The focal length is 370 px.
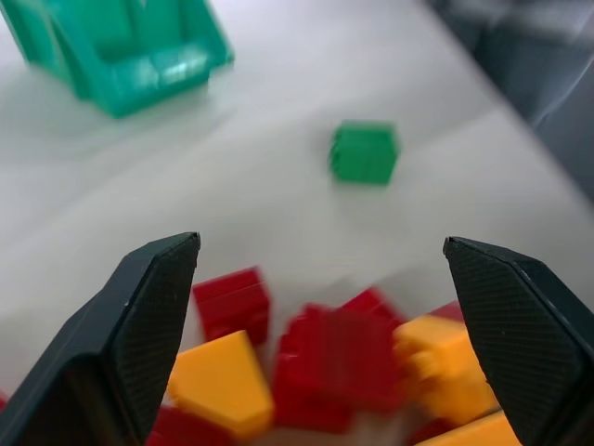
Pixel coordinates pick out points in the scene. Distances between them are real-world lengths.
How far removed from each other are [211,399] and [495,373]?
92 mm

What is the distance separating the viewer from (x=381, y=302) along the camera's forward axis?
0.551 ft

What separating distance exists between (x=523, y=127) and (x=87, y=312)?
368 millimetres

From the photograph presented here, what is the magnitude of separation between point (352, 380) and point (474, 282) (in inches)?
2.35

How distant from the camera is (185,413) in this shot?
0.127 m

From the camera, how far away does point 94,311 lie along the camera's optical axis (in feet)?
0.205

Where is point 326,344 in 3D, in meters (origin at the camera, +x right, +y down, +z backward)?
(0.011, 0.044, -0.134)

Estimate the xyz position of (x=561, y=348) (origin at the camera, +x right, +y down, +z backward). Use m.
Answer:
(0.045, 0.021, -0.061)

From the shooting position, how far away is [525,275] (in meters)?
0.072

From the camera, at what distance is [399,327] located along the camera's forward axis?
153 millimetres

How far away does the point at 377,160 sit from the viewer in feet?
0.769

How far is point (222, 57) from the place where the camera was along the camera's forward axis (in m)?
0.289

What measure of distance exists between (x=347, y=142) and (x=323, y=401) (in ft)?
0.520

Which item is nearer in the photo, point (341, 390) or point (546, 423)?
point (546, 423)

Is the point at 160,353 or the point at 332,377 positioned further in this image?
the point at 332,377

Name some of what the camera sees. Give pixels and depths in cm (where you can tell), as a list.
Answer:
- green block (364, 153): 23.3 cm
- teal bin (117, 52)

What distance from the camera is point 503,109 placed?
342 millimetres
